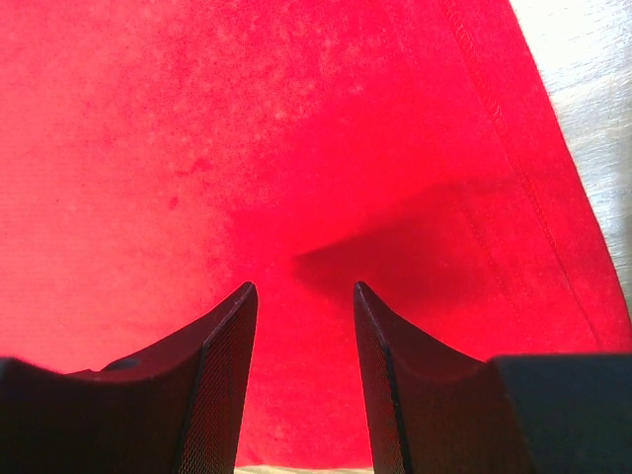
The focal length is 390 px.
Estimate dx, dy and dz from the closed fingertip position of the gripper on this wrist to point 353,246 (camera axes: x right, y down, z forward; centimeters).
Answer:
(2.0, -1.7, 0.7)

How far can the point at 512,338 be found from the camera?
147mm

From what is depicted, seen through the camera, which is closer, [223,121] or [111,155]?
[223,121]

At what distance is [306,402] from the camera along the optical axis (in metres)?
0.190

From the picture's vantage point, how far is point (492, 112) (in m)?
0.125

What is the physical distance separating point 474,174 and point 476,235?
2.2 centimetres

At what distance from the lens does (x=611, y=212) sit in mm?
124

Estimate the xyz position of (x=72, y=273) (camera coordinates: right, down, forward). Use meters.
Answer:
(-0.139, 0.019, 0.217)

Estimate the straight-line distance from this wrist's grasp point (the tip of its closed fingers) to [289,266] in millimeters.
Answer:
22

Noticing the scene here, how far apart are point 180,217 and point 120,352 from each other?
10.2cm

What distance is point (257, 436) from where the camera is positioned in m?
0.209

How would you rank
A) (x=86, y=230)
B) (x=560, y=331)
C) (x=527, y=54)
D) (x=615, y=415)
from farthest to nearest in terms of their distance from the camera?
(x=86, y=230) > (x=560, y=331) > (x=527, y=54) > (x=615, y=415)

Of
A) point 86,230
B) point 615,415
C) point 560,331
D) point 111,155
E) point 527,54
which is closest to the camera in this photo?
point 615,415

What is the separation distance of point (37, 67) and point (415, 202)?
18.4cm

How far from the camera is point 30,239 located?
0.722 ft

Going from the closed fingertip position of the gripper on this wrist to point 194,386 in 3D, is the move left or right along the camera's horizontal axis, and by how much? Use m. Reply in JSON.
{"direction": "left", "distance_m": 0.019}

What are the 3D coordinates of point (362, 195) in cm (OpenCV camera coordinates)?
(1.7, -1.7, 14.8)

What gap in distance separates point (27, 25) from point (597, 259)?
25.2cm

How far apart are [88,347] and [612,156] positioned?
0.274m

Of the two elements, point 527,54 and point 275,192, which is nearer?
point 527,54

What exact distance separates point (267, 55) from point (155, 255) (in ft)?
0.359

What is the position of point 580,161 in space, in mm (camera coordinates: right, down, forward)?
(84, -25, 123)

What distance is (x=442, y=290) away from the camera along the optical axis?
0.150 metres

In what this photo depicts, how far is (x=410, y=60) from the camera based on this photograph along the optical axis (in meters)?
0.128

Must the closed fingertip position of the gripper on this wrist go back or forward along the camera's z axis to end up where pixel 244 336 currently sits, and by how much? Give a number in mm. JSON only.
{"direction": "back", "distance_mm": 24}

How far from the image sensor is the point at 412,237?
14.7cm

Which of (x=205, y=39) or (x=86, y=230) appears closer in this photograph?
(x=205, y=39)
